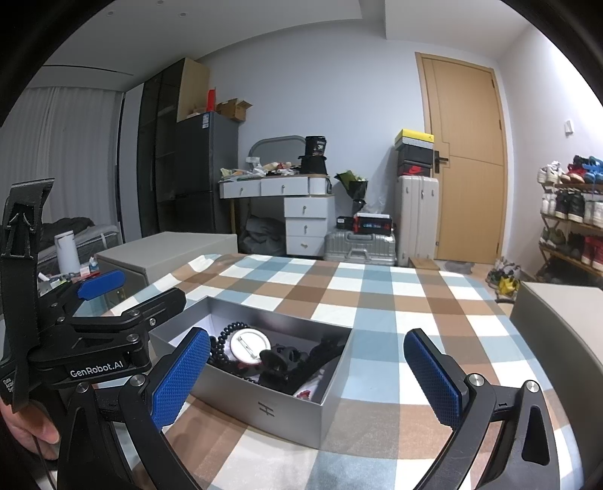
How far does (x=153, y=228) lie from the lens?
227.8 cm

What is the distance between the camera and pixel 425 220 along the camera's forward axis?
147.7cm

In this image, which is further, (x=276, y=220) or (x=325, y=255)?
(x=276, y=220)

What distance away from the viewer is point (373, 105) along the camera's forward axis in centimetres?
172.3

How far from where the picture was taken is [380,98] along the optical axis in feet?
5.51

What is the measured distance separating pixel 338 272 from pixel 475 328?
319mm

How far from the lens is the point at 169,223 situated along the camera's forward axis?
7.180 feet

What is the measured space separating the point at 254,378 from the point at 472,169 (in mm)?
2354

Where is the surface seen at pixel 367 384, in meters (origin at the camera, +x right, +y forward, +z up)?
(0.060, 0.209, -0.125)

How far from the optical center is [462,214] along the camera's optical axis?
5.940ft

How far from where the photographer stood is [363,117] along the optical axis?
1.79 m

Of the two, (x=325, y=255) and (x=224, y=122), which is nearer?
(x=325, y=255)

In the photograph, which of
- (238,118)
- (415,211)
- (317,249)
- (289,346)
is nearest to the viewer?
(289,346)

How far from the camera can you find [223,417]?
0.543 ft

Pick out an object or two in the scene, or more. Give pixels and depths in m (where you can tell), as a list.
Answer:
- round white pin badge (250,346): 0.215 m
- black bead string (228,334)

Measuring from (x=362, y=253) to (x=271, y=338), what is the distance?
1.29 m

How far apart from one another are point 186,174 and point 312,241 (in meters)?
1.38

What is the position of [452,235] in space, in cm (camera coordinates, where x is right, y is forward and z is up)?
(136.5, 190.3, 25.6)
